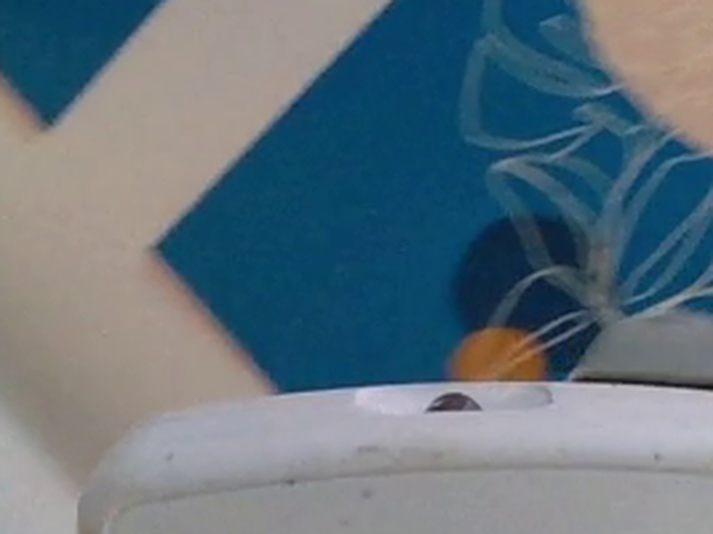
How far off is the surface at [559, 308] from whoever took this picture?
0.687 m

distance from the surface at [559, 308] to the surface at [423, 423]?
0.626 m

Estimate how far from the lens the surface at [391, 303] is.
0.720 m

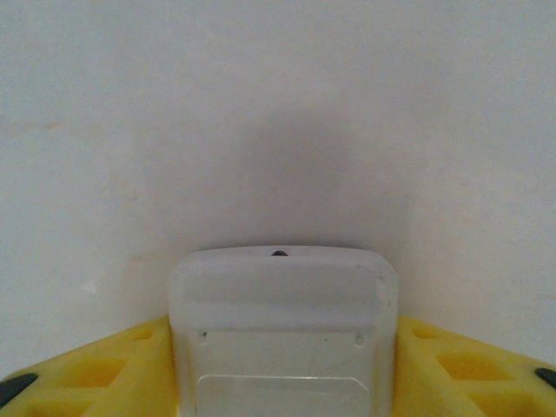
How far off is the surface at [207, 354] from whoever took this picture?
0.080 m

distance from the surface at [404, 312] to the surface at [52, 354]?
0.106 m

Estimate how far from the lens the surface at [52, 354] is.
0.103 m

